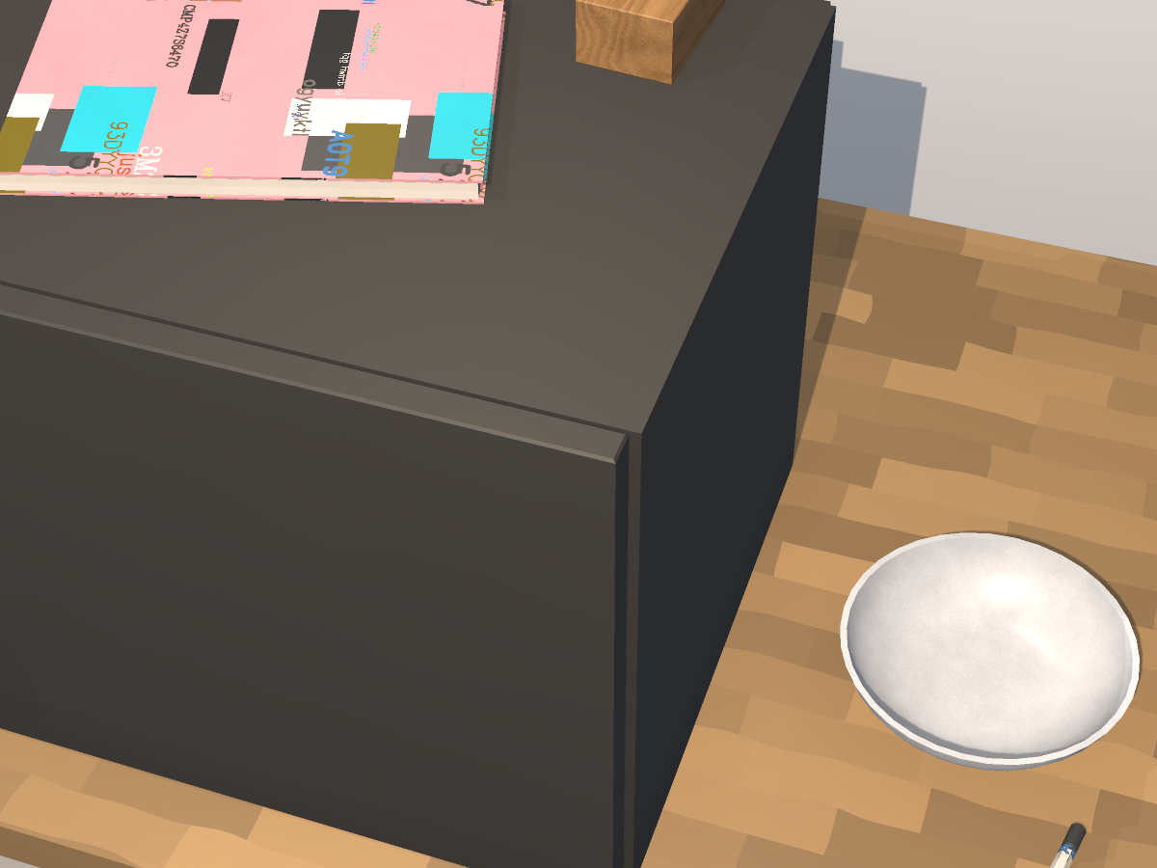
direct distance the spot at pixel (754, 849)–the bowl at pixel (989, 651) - 156 mm
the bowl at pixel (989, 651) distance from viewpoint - 954 mm
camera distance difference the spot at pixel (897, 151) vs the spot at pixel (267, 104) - 765 mm
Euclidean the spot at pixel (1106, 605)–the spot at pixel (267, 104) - 442 mm
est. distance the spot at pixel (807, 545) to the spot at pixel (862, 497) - 44 mm
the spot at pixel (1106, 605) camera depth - 938 mm
